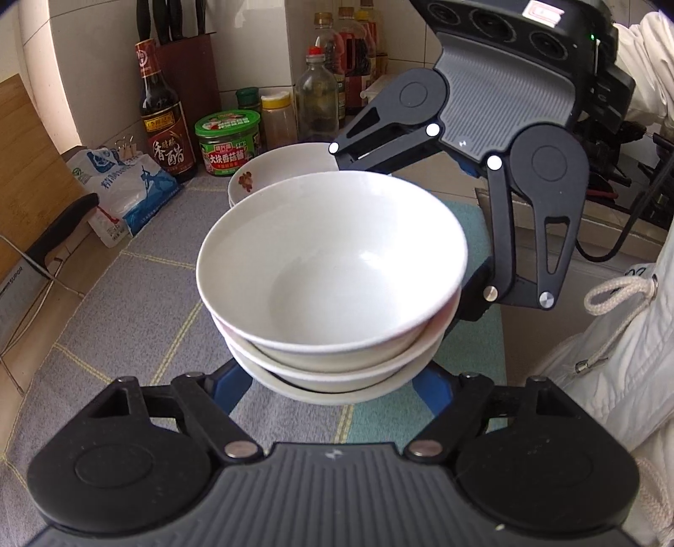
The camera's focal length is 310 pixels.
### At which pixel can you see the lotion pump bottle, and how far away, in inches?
no lotion pump bottle in this image

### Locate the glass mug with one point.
not found

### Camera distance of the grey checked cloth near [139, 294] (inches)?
11.2

